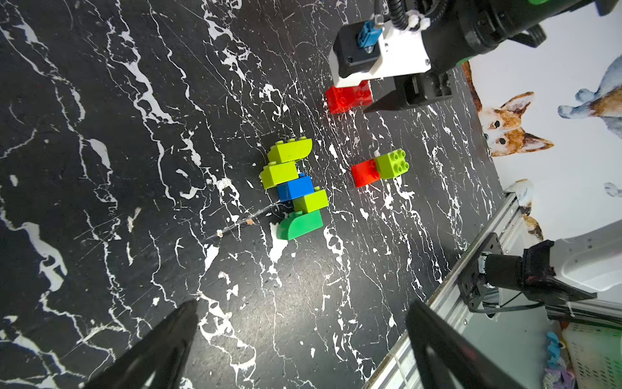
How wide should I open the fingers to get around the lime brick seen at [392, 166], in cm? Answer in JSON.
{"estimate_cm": 3.7}
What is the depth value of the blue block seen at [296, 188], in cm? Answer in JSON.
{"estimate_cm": 23.9}
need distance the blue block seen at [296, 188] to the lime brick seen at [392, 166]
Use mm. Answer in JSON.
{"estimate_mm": 134}
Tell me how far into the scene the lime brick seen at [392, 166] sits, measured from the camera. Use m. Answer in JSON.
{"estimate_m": 0.284}
